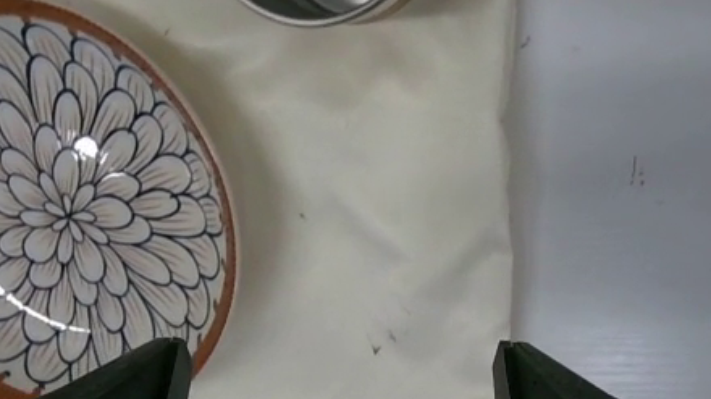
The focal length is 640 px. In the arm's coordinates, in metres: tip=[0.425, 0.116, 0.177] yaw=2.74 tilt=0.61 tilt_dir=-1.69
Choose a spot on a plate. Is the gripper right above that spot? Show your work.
Plate: at (34, 201)
Going straight down, the gripper lands at: (415, 223)
Gap right in the picture ≈ -0.193 m
Gap up in the picture ≈ 0.005 m
Picture right, in the arm's axes = (cos(yaw), sin(yaw)) = (cos(2.74), sin(2.74)) = (-0.920, 0.391)
Picture up, in the arm's axes = (-sin(yaw), cos(yaw)) = (-0.391, -0.920)
Move = gap right × picture right + gap up × picture up = -0.193 × (-0.920, 0.391) + 0.005 × (-0.391, -0.920) = (0.176, -0.080) m
Goal = tip + move = (0.425, 0.116) + (0.176, -0.080) = (0.601, 0.036) m
Length of the move = √(0.176² + (-0.080)²) = 0.193 m
Lined up (within 0.02 m)? 0.193 ≥ 0.02, so no
